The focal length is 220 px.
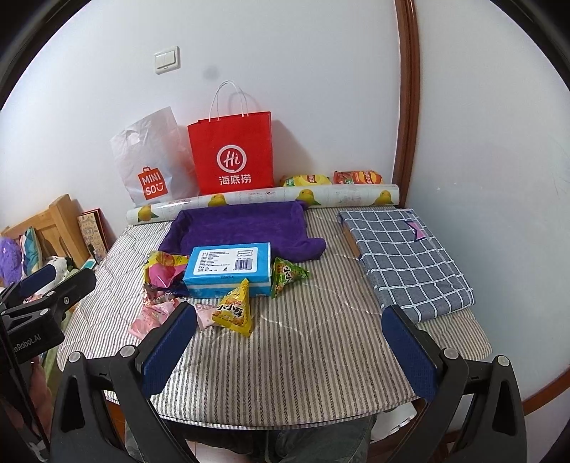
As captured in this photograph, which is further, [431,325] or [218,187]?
[218,187]

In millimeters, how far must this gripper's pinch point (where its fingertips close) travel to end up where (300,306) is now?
254

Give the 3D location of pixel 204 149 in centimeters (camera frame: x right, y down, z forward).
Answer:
(-23.7, -25.8, 54.0)

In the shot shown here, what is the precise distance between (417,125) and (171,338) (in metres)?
0.844

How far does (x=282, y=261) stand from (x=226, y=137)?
1.258 feet

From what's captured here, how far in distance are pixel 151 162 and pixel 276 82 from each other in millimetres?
446

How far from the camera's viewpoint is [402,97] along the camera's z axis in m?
0.571

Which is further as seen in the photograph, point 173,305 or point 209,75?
point 209,75

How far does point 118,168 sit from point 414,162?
39.69 inches

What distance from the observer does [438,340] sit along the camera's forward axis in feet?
0.937

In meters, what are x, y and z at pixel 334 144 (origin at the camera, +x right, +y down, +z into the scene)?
(0.154, -0.334, 0.689)

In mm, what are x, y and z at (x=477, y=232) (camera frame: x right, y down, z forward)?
(500, -27, 423)

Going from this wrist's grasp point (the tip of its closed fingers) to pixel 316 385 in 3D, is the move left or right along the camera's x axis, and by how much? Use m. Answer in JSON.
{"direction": "right", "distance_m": 0.036}

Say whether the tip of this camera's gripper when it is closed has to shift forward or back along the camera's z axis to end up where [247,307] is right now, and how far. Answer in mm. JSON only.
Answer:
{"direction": "forward", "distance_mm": 205}

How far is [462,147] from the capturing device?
0.421 m

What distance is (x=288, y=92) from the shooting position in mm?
569

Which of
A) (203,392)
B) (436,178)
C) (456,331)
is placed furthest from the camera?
(436,178)

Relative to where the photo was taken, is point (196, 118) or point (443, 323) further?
point (196, 118)

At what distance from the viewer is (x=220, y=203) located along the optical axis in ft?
1.925

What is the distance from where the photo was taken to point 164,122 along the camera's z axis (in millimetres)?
469

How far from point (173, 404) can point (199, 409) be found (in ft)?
0.142

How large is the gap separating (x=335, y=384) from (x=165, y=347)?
0.268 meters

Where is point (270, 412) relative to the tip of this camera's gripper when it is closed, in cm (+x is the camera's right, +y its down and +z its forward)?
(-2.6, 19.1, 9.8)

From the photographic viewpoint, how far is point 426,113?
528 mm

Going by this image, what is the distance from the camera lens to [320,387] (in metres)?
0.256

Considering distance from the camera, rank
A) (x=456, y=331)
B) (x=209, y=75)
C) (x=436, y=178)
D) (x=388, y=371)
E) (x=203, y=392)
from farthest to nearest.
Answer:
(x=436, y=178) → (x=209, y=75) → (x=456, y=331) → (x=388, y=371) → (x=203, y=392)

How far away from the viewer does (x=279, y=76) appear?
53.2cm
